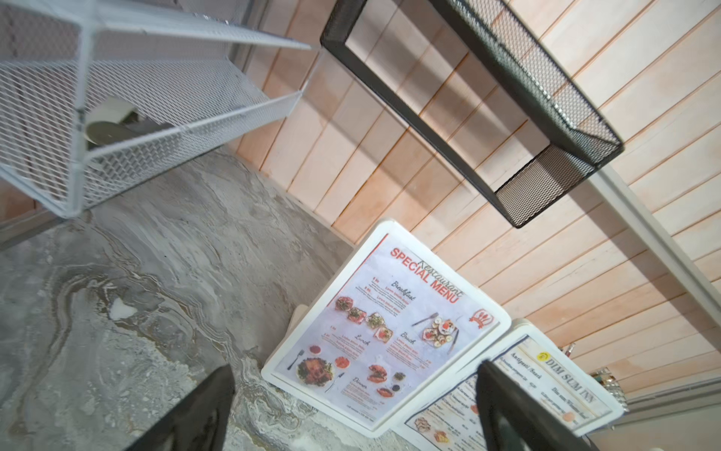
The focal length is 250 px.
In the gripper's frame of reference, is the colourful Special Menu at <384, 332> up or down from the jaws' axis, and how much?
down by 0.115 metres

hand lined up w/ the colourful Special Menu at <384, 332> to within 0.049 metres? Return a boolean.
false

